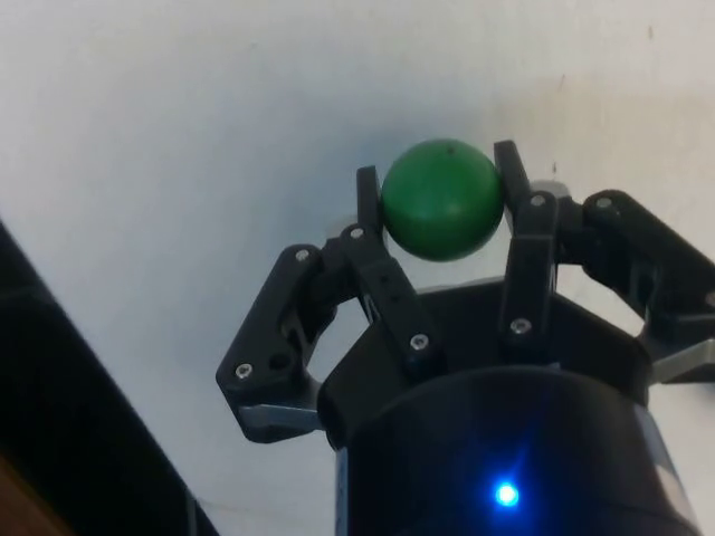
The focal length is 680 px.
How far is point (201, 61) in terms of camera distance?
0.960 feet

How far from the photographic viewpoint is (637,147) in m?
0.301

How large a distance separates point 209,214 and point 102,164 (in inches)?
2.21

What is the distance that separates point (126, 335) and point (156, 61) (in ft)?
0.638

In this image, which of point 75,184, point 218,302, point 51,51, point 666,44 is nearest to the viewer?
point 666,44

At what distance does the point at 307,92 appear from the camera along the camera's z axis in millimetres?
297

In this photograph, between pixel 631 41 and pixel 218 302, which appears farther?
pixel 218 302

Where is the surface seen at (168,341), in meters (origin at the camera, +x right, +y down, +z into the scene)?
(-0.120, 0.038, 0.427)

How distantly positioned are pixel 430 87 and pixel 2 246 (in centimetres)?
25.7

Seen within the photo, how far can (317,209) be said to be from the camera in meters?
0.342

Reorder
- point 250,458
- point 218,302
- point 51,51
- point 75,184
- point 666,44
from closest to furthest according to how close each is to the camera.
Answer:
point 666,44 → point 51,51 → point 75,184 → point 218,302 → point 250,458

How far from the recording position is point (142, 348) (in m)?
0.436

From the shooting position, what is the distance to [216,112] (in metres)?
0.309

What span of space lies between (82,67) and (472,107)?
17.1 centimetres

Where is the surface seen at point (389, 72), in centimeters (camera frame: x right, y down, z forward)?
(1.2, -8.8, 28.7)

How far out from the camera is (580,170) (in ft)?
1.023

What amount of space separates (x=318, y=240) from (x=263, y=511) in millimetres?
310

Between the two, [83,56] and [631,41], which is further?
[83,56]

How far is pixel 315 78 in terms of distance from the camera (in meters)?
0.292

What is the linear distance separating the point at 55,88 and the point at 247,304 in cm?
15.2

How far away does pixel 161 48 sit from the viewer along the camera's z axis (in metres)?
0.290

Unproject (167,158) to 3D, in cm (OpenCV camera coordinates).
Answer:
(-9.3, -5.9, 33.0)

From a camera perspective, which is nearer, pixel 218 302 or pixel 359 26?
pixel 359 26
